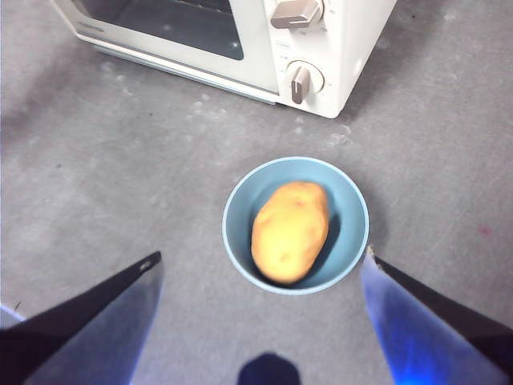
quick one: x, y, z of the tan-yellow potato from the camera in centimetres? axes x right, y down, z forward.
2.2, 3.3, 29.4
